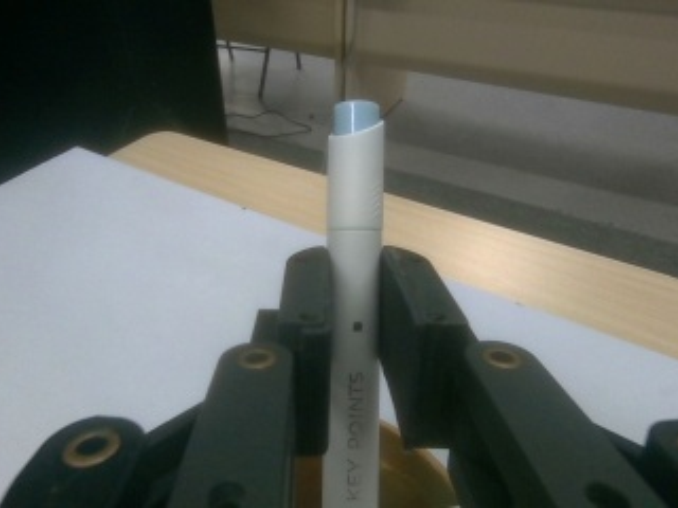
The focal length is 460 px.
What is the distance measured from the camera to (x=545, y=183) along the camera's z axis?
5.298 feet

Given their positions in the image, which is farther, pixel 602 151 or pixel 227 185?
pixel 602 151

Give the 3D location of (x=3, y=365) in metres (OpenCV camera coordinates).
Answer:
(-0.178, 0.059, 0.231)

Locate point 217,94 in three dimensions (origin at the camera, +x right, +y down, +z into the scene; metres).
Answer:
(-0.337, -0.441, 1.250)

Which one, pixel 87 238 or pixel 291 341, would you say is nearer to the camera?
pixel 291 341

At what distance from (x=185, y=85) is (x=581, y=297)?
45.95 inches

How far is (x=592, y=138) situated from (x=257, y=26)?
1355mm

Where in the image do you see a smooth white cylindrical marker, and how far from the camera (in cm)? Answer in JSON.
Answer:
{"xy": [354, 263], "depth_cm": 8.8}

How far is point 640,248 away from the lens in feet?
4.477

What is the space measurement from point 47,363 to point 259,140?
1.648 meters

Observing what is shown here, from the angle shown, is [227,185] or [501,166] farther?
[501,166]

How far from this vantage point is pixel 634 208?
1.508m

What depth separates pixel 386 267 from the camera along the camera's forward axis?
0.289 feet

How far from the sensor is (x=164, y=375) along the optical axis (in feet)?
0.756

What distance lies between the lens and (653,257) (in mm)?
1341

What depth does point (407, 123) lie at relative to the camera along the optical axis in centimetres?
192.6

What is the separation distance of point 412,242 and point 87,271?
22.6 cm

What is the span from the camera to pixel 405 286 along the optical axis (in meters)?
0.081
